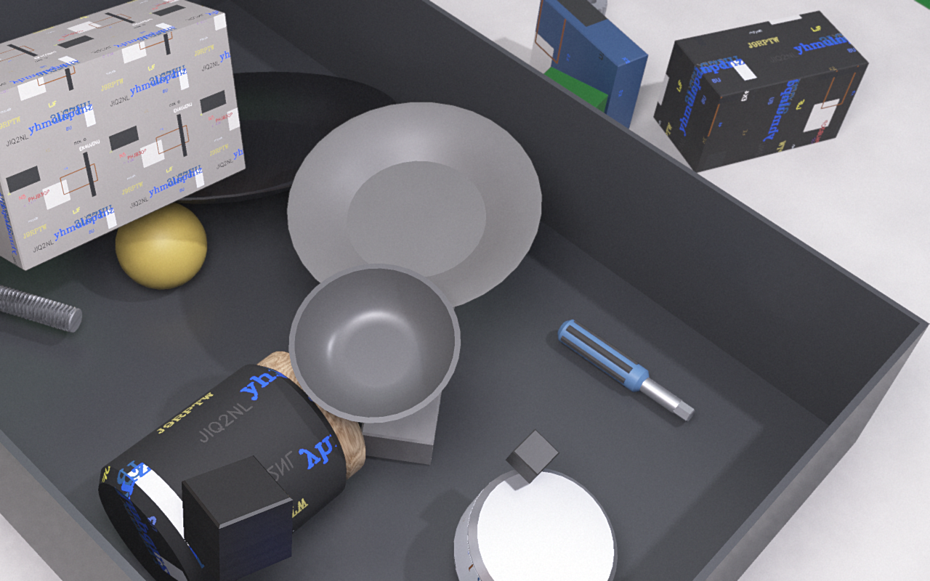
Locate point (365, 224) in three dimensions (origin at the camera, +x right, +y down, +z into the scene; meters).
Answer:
(-0.060, -0.040, 0.710)

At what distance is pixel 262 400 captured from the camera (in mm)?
617

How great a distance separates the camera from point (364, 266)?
640mm

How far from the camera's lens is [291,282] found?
0.79 m

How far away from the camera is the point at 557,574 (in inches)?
24.51

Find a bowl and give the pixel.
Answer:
[374,343]

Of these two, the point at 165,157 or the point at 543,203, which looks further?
the point at 543,203

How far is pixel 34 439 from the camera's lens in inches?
27.22

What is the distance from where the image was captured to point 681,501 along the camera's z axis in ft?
2.31

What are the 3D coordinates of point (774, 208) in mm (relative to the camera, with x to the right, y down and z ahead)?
(228, -60, 877)

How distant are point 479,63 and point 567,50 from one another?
12.3 centimetres

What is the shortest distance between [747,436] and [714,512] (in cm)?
6.2

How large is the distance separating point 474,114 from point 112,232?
263 mm

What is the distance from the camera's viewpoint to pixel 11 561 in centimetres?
64.4

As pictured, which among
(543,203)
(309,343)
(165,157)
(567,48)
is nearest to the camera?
(309,343)

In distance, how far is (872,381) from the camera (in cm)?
62.6

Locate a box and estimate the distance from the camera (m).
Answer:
(590, 53), 0.873 m

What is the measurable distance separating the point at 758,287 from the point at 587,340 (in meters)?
0.11

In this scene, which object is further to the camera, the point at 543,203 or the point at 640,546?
the point at 543,203
